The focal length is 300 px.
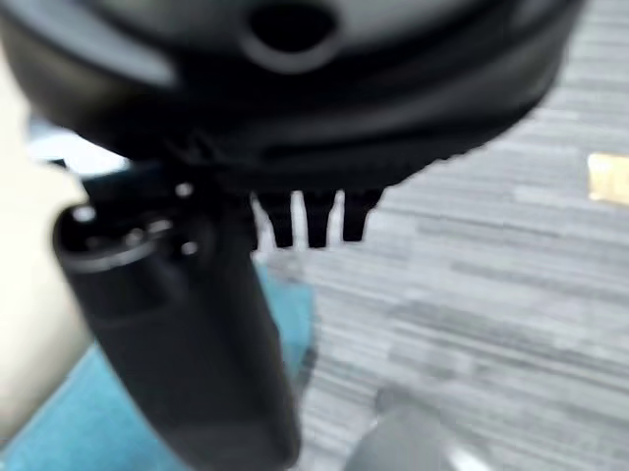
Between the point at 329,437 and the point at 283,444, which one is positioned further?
the point at 329,437

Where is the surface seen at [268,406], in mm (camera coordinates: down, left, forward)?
(53, 15, 98)

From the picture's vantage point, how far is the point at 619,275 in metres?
0.552

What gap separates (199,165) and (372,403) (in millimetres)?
615

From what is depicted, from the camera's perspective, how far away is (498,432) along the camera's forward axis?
0.513 m

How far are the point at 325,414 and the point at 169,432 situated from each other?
0.564 meters

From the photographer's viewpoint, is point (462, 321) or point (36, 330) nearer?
point (36, 330)

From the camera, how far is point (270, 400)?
0.098 meters

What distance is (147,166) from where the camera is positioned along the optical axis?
0.062m

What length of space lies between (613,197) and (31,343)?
999 mm

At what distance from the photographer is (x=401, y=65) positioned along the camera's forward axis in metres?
0.048

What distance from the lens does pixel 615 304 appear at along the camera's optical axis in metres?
0.537

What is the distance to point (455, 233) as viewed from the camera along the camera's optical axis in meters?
0.650

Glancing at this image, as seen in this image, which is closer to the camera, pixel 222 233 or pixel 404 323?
pixel 222 233

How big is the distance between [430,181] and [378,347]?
40.1 cm

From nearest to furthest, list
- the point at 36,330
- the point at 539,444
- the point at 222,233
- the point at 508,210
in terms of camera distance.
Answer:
the point at 222,233
the point at 36,330
the point at 539,444
the point at 508,210

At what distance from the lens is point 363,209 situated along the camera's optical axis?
0.389 feet

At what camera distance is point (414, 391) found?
1.846 ft

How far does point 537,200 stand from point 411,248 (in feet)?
0.913

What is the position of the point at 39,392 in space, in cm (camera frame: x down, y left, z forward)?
(17.9, 33.5, 36.0)

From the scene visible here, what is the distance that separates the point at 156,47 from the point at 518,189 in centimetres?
77.0

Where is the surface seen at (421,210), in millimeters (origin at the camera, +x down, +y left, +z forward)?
(-82, -248, 684)

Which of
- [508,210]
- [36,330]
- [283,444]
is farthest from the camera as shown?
[508,210]
